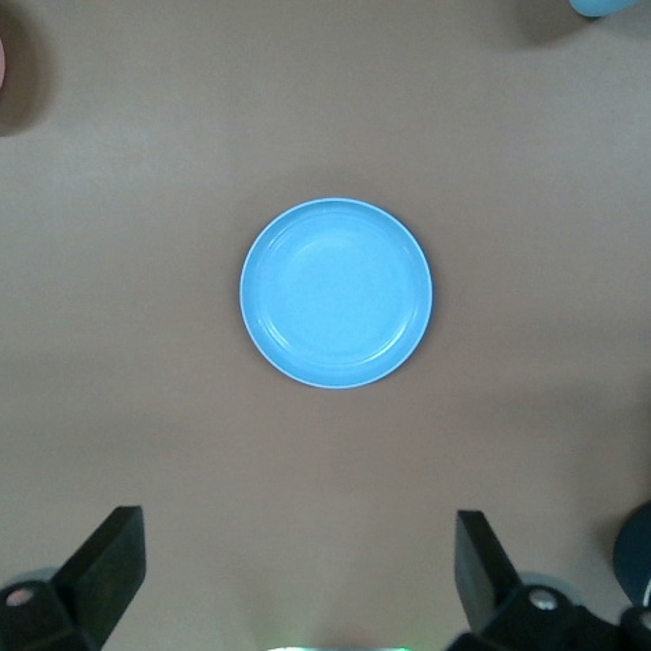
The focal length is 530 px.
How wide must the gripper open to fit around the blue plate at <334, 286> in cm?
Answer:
20 cm
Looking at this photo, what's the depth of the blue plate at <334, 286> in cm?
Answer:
57 cm
